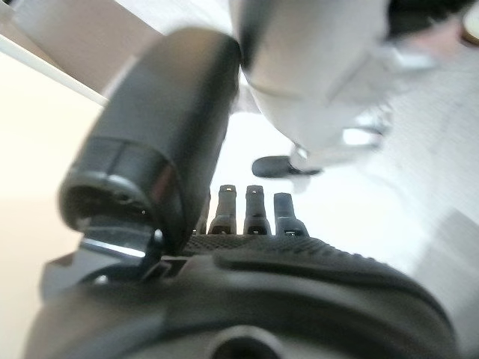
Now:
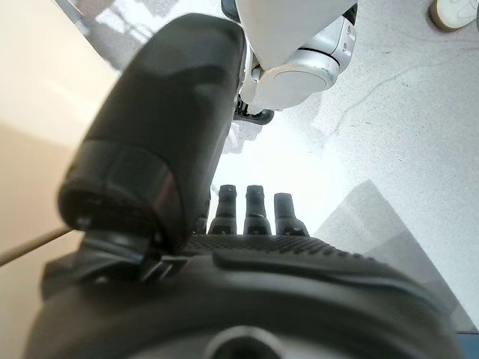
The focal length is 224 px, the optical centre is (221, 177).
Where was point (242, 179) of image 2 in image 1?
hidden
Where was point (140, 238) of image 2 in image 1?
on the gripper
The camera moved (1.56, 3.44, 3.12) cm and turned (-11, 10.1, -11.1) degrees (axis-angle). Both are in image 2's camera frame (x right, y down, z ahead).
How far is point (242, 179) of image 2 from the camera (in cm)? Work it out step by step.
Match in image 1: hidden, so can't triangulate
Depth by eye ≈ 56.5 cm
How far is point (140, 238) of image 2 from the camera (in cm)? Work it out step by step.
Match in image 1: it moves with the camera, so can't triangulate
Depth by eye ≈ 5.8 cm
